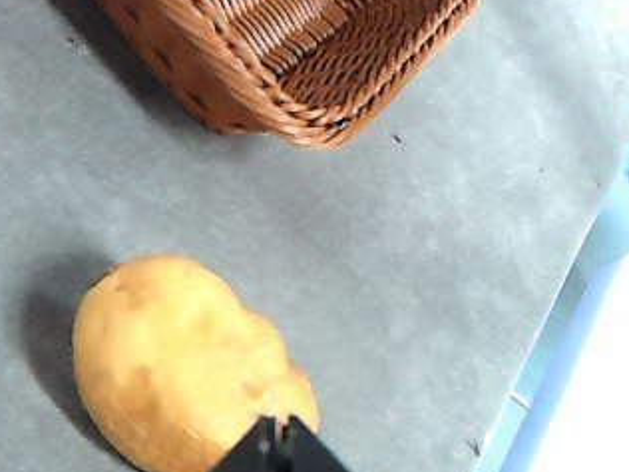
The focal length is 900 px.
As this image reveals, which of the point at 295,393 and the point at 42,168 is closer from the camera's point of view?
the point at 295,393

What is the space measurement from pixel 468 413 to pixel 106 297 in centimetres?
20.8

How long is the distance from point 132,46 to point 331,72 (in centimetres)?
8.5

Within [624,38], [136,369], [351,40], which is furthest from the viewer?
[624,38]

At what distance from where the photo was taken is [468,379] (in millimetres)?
427

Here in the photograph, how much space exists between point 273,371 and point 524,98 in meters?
0.342

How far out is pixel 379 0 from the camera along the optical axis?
462mm

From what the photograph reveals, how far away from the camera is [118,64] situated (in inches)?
14.48

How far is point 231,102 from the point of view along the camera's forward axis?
0.351m

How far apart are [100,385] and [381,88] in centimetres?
16.9

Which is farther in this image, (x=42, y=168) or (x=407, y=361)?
(x=407, y=361)

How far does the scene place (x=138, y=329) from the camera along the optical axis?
0.865ft

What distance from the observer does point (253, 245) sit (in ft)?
1.230

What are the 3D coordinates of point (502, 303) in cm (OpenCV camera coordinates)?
(9.6, 3.5, 46.7)

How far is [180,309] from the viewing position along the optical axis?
271 millimetres

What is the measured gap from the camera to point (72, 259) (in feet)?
1.040

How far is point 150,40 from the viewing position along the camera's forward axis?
0.357 meters

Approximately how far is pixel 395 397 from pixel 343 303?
0.152 feet

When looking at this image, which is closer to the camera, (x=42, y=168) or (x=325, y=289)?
(x=42, y=168)

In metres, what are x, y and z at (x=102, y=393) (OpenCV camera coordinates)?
(-0.063, 0.047, 0.267)

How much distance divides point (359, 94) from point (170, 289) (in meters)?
0.125

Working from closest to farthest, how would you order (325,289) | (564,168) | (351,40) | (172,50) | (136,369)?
(136,369)
(172,50)
(325,289)
(351,40)
(564,168)

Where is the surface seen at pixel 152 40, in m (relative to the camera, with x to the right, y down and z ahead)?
(-0.064, -0.077, 0.357)
